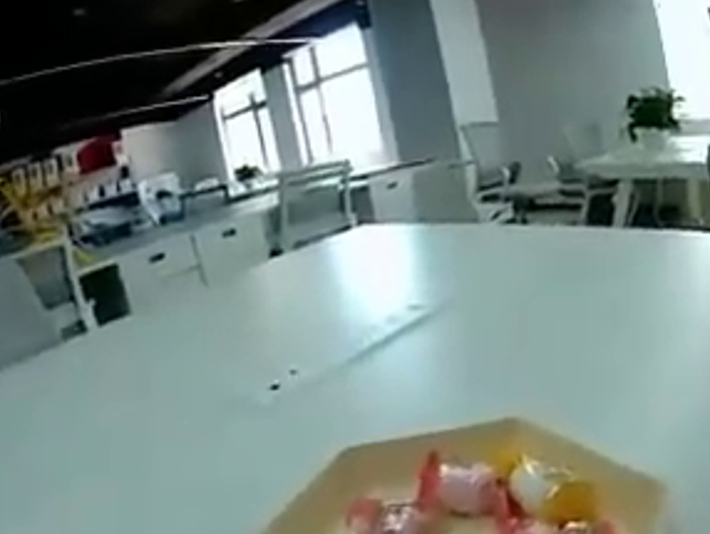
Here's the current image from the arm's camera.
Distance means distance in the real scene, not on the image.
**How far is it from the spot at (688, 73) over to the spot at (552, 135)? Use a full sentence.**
The distance separating the spot at (688, 73) and the spot at (552, 135) is roughly 140.2 centimetres.

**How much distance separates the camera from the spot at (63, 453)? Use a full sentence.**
The camera sees the spot at (63, 453) at a depth of 43.9 centimetres.

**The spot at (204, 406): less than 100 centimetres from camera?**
yep

